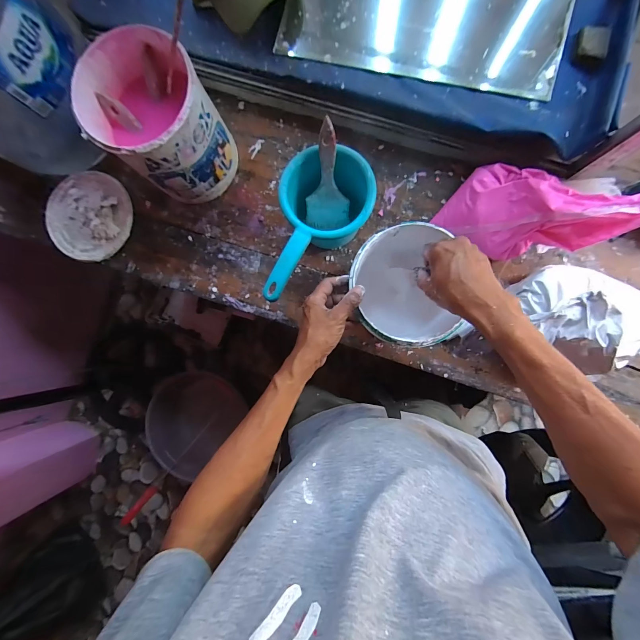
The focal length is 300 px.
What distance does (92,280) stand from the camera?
1.32m

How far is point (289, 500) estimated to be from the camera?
0.907 feet

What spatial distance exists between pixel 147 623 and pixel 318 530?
0.435 feet

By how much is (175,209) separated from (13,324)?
0.88m

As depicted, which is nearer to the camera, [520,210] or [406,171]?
[520,210]

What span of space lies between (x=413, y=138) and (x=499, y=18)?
1.963ft

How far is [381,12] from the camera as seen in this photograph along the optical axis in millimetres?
899

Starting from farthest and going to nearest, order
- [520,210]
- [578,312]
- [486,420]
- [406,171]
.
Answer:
[486,420] → [406,171] → [520,210] → [578,312]

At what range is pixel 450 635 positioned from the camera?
0.577ft

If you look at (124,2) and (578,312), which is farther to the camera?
(124,2)

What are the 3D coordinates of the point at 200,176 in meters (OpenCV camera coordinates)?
(-0.213, -0.256, 0.533)

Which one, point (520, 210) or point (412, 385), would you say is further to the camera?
point (412, 385)

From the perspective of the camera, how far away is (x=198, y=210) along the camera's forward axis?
24.12 inches

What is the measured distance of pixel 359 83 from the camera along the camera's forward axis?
53.0 cm

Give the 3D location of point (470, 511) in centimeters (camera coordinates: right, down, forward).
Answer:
(14.1, 17.9, 27.9)

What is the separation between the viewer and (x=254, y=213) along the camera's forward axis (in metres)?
0.60

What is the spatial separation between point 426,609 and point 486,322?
0.23 metres

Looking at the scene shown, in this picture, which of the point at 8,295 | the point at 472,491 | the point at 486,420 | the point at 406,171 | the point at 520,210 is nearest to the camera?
the point at 472,491

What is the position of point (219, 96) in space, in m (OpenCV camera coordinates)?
(-0.207, -0.459, 0.613)

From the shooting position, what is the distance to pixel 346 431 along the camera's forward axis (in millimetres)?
363

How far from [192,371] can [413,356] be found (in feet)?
3.62

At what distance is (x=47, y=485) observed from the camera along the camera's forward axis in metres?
1.13

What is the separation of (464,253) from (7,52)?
0.66 metres
